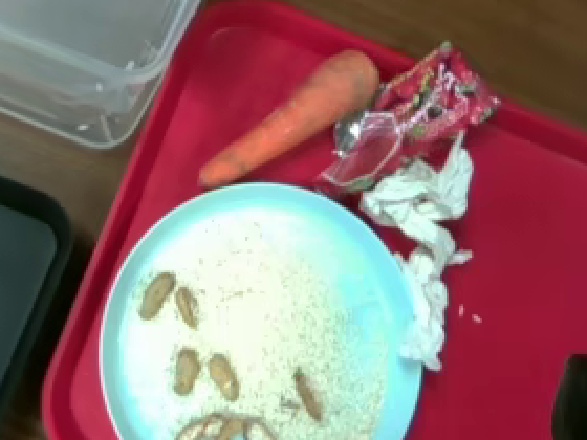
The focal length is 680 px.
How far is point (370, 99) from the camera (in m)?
0.423
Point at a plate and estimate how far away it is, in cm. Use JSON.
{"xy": [261, 348], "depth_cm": 38.8}
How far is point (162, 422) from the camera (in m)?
0.367
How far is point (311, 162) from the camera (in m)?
0.430
